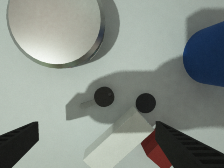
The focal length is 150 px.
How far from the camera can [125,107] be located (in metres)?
0.178

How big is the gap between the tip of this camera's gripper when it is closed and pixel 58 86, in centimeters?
7.0

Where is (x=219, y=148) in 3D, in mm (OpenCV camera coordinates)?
(137, 82, 192)

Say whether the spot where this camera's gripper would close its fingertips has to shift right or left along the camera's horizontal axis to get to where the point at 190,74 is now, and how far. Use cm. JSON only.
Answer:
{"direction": "right", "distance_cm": 10.3}

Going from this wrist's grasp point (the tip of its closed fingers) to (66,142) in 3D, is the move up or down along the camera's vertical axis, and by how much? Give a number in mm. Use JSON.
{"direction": "down", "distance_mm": 27}

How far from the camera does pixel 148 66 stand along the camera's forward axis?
0.174m

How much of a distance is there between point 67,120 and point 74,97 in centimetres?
2.8

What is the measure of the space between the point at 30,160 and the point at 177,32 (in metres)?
0.226

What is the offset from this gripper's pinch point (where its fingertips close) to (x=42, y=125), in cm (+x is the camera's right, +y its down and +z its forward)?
(-6.7, 0.6, 3.8)

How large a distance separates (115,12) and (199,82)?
0.126 metres

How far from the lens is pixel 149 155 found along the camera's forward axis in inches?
6.16

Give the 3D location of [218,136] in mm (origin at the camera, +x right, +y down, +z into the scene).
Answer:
(134, 66, 190)

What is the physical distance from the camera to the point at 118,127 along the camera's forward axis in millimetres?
160

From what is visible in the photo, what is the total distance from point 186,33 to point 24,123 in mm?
211

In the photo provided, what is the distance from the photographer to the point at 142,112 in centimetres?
17.8

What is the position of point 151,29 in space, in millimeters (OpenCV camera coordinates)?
(45, -61, 170)

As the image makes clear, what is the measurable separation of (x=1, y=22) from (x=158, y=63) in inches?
6.89

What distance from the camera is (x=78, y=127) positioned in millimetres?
177

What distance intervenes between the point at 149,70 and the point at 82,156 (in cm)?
12.9

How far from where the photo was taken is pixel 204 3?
6.71 inches

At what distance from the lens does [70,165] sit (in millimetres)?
182

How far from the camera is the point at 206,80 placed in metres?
0.157
